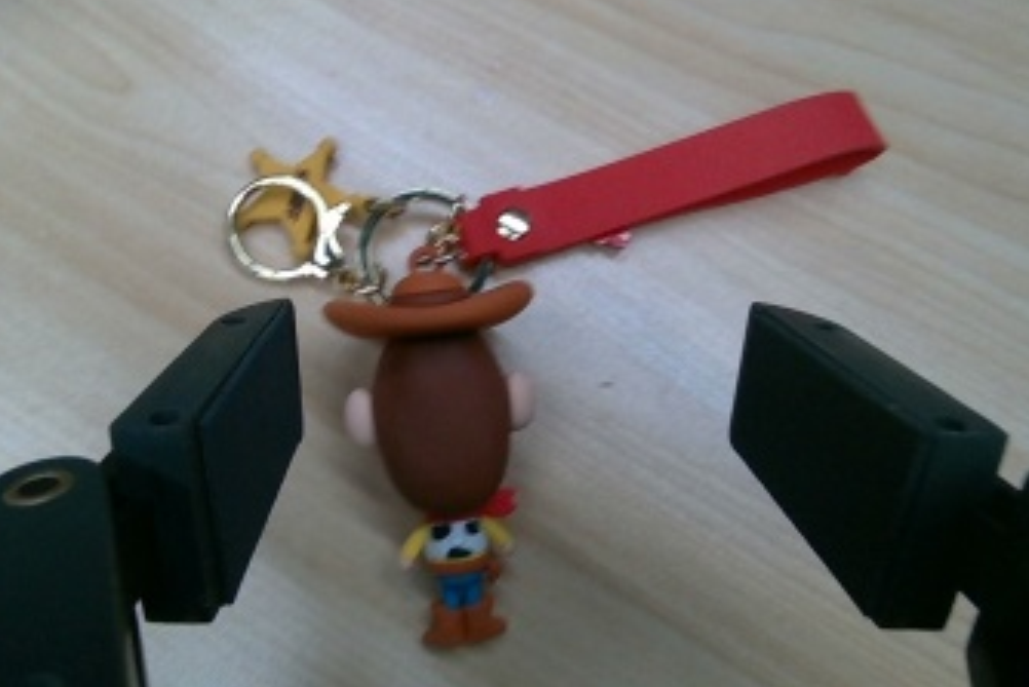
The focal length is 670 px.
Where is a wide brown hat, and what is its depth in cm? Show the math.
Position in the image: (432, 309)
Endpoints: (324, 311), (530, 295)
Size in pixels = √((530 - 324)² + (311 - 295)²) = 207 px
Physical size ≈ 3.8 cm
Depth = focal length × physical size / size in pixels = 670 × 3.8 / 207 = 12.3 cm
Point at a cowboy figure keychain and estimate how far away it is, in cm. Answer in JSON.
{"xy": [442, 408], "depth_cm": 12.1}
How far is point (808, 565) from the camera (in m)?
0.142
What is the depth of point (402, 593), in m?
0.133
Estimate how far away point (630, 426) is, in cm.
14.7
